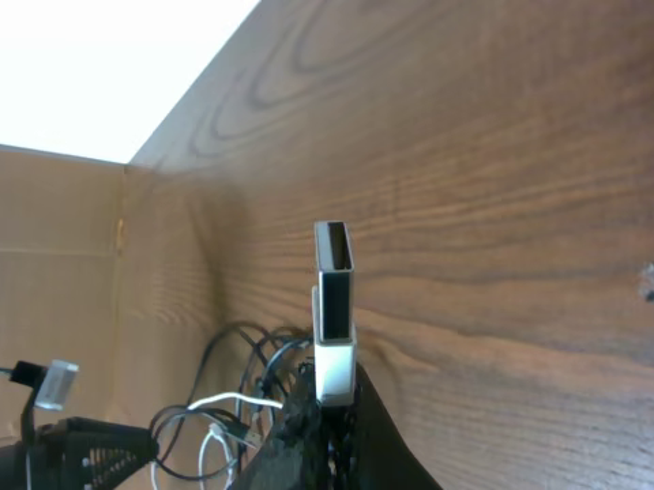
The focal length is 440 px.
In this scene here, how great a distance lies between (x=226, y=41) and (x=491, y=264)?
467 mm

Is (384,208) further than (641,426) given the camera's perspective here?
Yes

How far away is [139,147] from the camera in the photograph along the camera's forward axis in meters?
0.939

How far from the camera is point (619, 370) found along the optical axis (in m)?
0.163

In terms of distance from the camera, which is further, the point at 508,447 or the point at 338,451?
the point at 508,447

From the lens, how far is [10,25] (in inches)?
20.59

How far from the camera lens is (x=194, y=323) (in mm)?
562

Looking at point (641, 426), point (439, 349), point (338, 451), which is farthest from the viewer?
point (439, 349)

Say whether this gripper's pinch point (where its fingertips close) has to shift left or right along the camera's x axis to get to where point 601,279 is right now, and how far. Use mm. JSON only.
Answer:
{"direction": "right", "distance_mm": 107}

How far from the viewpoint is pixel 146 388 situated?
2.439 feet

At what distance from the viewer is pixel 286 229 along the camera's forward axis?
37.9 cm

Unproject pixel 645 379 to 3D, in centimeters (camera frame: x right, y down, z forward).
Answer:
(11.2, 4.7, 15.6)

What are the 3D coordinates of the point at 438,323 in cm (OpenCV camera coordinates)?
(5.9, 4.2, 23.6)

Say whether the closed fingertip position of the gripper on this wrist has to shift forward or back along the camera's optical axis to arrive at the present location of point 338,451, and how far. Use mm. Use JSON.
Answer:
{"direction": "back", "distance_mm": 20}

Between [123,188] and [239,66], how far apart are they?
67.6 centimetres

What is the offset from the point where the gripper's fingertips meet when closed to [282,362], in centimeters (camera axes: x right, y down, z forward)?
(-3.6, 6.3, 27.2)

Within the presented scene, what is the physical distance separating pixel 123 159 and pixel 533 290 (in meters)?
1.033

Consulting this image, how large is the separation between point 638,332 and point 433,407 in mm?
108

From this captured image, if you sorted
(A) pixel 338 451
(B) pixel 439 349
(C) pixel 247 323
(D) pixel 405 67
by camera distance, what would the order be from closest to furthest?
(A) pixel 338 451 < (B) pixel 439 349 < (D) pixel 405 67 < (C) pixel 247 323

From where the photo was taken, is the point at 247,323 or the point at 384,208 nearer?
the point at 384,208

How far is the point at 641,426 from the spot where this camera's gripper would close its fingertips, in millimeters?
131

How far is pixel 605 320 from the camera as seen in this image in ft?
0.550

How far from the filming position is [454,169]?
9.18 inches

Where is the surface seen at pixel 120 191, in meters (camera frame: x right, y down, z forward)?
(-0.494, -0.129, 1.049)

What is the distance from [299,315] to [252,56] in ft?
0.943

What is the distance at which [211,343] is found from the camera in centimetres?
50.7

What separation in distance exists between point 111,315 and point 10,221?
28.9cm
